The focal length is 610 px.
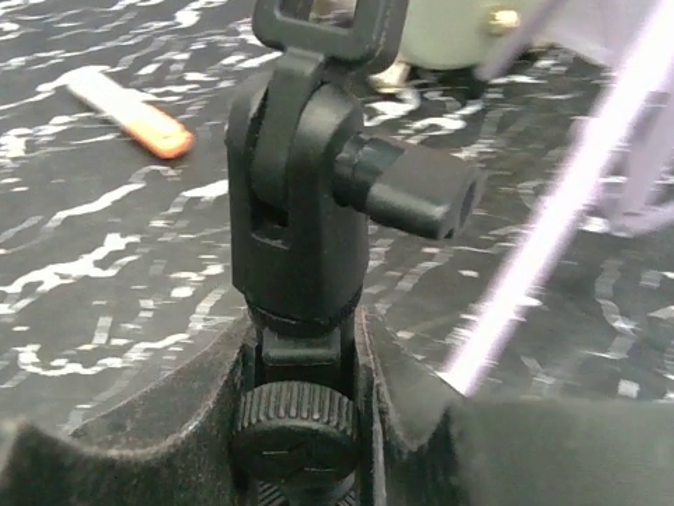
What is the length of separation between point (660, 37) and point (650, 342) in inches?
7.22

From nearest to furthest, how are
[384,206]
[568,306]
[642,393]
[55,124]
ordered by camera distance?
[384,206] → [642,393] → [568,306] → [55,124]

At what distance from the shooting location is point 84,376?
0.29m

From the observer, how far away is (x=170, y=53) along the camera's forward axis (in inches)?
19.70

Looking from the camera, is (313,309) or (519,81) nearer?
(313,309)

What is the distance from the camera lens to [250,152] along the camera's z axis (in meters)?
0.10

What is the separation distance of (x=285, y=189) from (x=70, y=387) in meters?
0.24

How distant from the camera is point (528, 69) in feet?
1.69

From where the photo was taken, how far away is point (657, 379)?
1.013 feet

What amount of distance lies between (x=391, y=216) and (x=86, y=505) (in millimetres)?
57

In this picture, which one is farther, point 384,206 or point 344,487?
point 344,487

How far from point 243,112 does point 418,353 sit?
0.778ft

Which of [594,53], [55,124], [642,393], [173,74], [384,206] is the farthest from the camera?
[594,53]

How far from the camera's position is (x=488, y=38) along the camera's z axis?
1.512 ft

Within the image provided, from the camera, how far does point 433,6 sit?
41.4cm

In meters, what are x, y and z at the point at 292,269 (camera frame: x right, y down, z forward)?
(-0.008, 0.003, 0.103)

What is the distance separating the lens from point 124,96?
1.422ft

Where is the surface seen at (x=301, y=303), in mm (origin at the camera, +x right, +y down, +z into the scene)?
(-6, 9, 107)

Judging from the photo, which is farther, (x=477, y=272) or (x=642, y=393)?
(x=477, y=272)

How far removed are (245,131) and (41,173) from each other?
0.35 metres

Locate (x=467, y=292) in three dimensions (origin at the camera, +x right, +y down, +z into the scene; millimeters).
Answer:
(73, 22, 342)

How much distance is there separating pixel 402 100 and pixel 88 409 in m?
0.32

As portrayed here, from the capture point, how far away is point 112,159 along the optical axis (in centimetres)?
40.4
